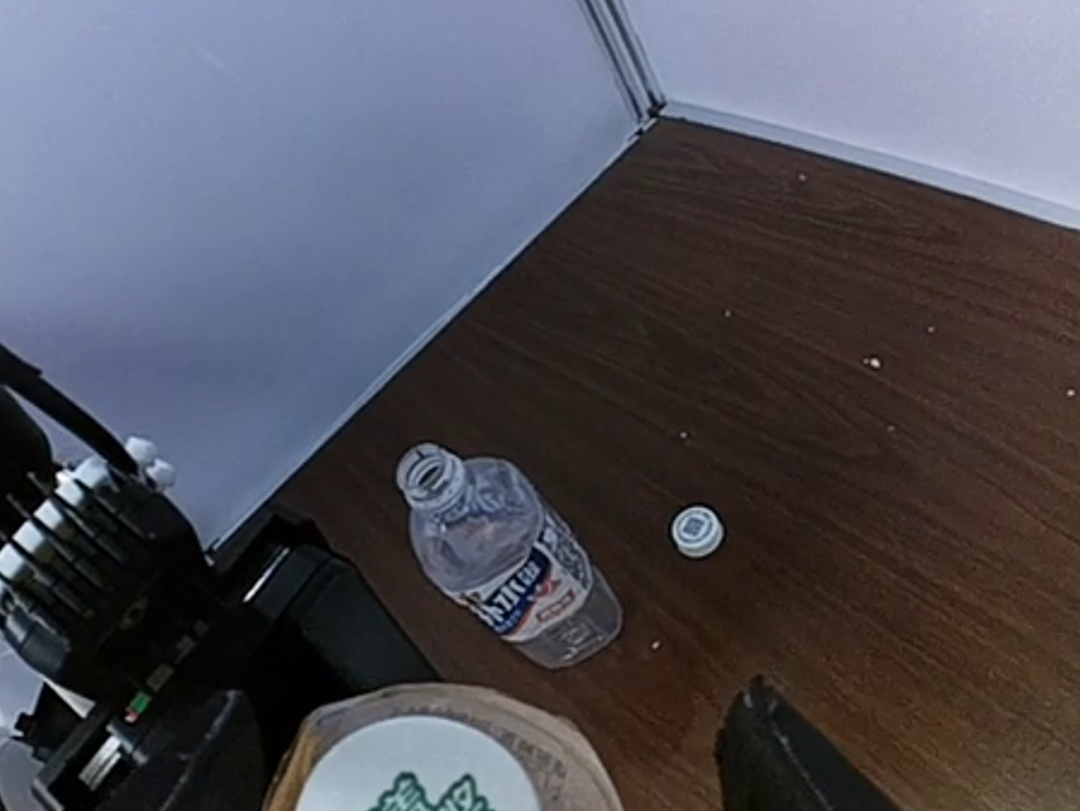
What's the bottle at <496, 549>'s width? Roughly 6.6 centimeters.
